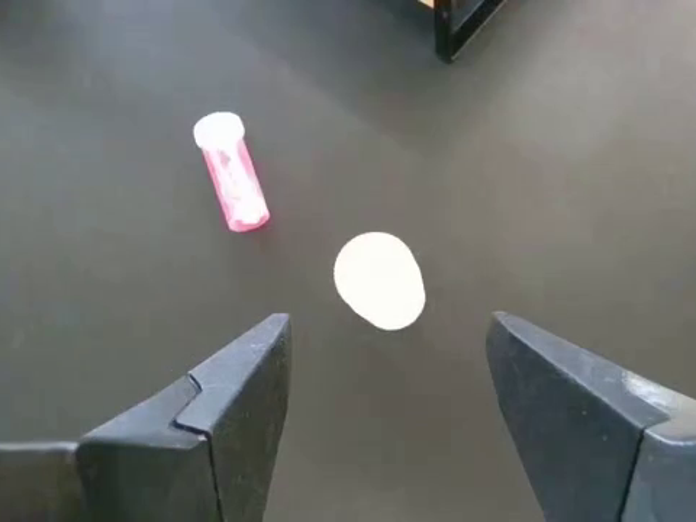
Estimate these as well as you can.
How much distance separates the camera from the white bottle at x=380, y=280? ~18.2 cm
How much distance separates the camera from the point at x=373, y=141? ~26.5 cm
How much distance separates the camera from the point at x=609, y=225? ~22.5 cm
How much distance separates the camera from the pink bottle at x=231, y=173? ~25.7 cm
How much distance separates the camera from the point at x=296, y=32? ~29.7 cm
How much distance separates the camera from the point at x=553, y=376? ~8.0 cm
